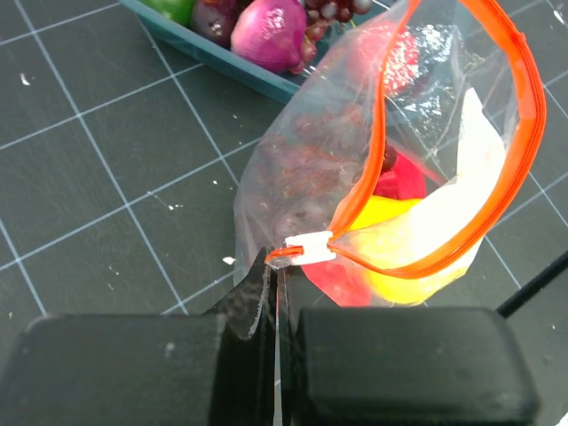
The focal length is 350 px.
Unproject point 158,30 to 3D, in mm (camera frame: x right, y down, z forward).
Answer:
(-126, -184, 345)

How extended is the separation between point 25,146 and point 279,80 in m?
0.253

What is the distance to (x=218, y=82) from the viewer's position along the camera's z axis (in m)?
0.383

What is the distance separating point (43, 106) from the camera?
345mm

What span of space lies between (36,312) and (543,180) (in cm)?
56.2

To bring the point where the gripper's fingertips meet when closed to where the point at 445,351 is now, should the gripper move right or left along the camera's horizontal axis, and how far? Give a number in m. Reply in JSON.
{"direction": "right", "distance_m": 0.018}

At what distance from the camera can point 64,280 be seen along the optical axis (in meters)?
0.311

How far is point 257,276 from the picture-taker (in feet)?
0.372

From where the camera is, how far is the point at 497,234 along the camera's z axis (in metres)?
0.394

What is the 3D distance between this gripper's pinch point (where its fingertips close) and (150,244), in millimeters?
220

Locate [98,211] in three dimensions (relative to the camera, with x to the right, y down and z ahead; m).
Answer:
(-0.177, -0.003, 0.330)

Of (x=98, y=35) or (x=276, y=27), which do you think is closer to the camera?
(x=276, y=27)

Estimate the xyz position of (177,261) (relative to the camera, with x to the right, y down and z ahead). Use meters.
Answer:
(-0.102, 0.044, 0.331)

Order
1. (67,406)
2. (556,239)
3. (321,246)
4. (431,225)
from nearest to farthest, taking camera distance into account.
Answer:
(67,406), (321,246), (431,225), (556,239)

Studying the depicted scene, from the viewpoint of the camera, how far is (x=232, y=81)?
0.386 meters

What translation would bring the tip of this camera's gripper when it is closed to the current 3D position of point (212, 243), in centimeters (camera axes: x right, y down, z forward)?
(-6.7, 1.0, 19.1)

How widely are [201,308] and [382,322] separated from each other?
0.312m

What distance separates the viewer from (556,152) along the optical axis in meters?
0.436

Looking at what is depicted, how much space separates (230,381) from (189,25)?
0.386 metres

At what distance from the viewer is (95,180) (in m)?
0.336

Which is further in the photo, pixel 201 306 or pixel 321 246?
pixel 201 306

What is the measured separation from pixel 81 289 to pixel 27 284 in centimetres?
4.6

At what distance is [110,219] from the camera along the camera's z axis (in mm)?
330

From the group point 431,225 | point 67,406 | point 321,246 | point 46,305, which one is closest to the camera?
point 67,406

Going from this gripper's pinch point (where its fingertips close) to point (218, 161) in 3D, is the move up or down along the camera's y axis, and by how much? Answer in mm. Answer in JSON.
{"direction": "up", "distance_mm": 73}

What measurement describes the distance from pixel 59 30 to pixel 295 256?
0.411m

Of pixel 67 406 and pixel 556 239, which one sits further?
pixel 556 239
